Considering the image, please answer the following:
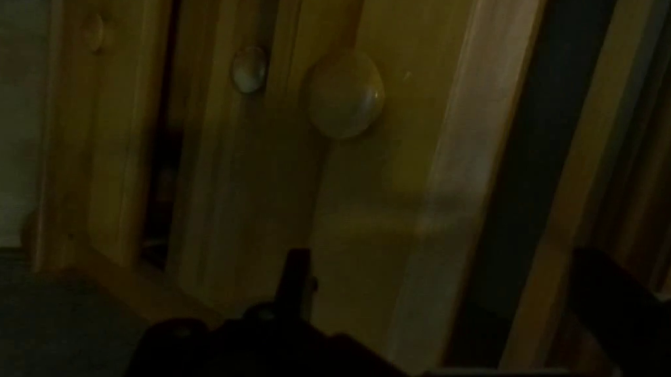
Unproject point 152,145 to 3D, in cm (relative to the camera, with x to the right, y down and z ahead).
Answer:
(-22.0, -5.1, 58.9)

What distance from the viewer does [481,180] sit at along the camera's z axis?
0.756 feet

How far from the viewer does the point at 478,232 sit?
0.236m

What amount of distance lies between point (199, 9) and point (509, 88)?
41.6 cm

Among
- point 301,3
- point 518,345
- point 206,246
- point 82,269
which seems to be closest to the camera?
point 518,345

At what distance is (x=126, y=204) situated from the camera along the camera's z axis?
1.981 feet

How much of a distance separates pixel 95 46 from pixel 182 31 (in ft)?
0.447

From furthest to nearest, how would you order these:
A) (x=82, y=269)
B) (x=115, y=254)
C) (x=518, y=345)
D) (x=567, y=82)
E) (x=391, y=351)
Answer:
(x=82, y=269)
(x=115, y=254)
(x=518, y=345)
(x=567, y=82)
(x=391, y=351)

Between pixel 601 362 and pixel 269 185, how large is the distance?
1.025 ft

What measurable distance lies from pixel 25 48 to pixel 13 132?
5.12 inches

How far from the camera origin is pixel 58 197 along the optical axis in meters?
0.725

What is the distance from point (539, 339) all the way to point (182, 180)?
42.0 centimetres

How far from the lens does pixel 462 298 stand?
0.804 ft

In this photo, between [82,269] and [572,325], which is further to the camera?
[82,269]

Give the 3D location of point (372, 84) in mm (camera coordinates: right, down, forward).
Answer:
(19, -52, 241)

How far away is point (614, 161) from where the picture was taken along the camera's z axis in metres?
0.305

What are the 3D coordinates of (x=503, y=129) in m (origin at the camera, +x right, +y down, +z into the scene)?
(0.080, -0.028, 0.226)

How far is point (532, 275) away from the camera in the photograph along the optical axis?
345 millimetres

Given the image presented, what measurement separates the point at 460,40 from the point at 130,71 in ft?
1.540

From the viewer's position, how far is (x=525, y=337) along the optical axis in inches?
13.74

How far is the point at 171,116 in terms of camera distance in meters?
0.578

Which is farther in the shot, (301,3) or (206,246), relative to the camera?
(206,246)
